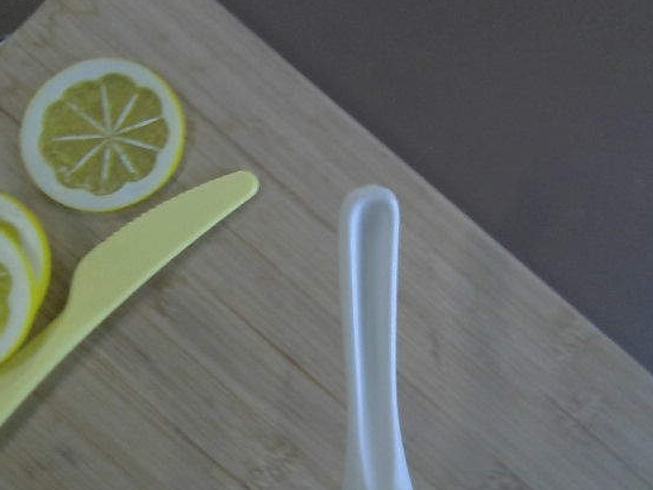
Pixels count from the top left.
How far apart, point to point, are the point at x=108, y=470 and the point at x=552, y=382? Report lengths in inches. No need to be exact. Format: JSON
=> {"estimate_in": 7}
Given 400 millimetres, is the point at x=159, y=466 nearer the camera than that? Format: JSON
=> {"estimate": true}
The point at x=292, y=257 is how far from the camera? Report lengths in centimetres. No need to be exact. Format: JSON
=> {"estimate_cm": 21}
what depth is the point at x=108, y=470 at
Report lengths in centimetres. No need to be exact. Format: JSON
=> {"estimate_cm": 20}
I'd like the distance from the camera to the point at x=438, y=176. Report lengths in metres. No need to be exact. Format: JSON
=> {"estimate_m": 0.23}
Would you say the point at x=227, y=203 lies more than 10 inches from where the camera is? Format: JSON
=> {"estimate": false}
